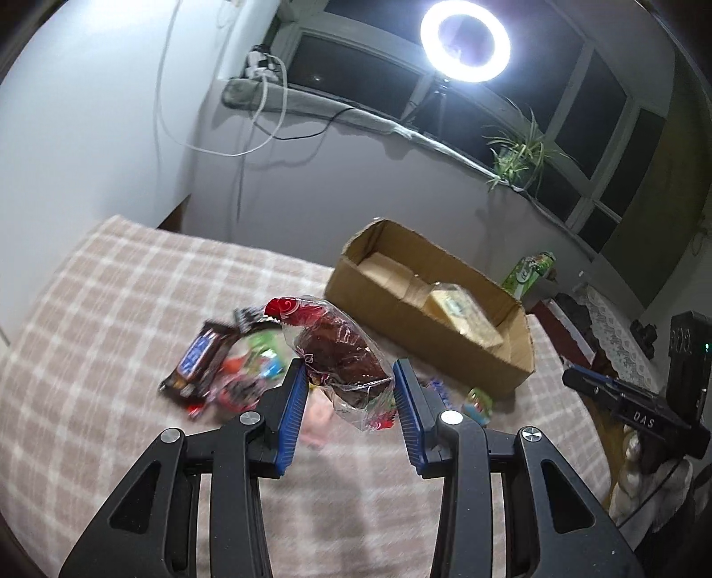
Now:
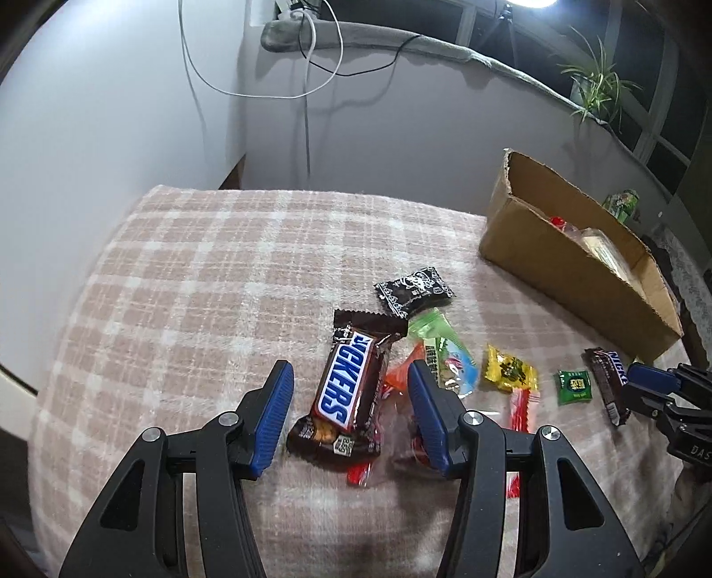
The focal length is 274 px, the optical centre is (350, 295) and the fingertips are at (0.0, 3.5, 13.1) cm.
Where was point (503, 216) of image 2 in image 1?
[337, 272]
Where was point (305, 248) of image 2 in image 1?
[200, 281]
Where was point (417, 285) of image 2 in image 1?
[260, 313]
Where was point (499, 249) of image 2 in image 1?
[338, 297]
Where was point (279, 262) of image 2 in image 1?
[181, 287]
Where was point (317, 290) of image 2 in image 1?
[199, 308]
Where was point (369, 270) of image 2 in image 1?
[234, 301]
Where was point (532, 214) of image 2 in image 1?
[354, 270]
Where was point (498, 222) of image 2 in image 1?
[334, 276]
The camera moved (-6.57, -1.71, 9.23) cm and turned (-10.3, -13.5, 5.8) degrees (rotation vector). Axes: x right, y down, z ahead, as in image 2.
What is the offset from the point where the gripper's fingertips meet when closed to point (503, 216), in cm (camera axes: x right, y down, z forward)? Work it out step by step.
Match in image 1: (337, 272)
Lens distortion: too large to triangulate
Estimated depth ≈ 17.2 cm
Right of the camera ≈ 11.1 cm
Down from the camera ≈ -5.7 cm
Offset = (right, down, depth) - fingertips = (11.1, -5.7, 17.2) - (0.0, 3.5, 13.1) = (11.1, -9.2, 4.1) cm
Between the fingers? no
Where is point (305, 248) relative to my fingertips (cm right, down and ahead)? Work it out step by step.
Match in image 1: (200, 281)
Lens distortion: too large to triangulate
Estimated depth ≈ 18.6 cm
Right of the camera = (x - centre x) * depth / focal length = (305 - 350) * 18.6 / 274 = -3.1 cm
Down from the camera = (y - centre y) * depth / focal length = (248 - 295) * 18.6 / 274 = -3.2 cm
Offset = (right, down, depth) - fingertips = (-3.1, -3.2, 18.6) - (0.0, 3.5, 13.1) = (-3.1, -6.7, 5.5) cm
Between the fingers? no
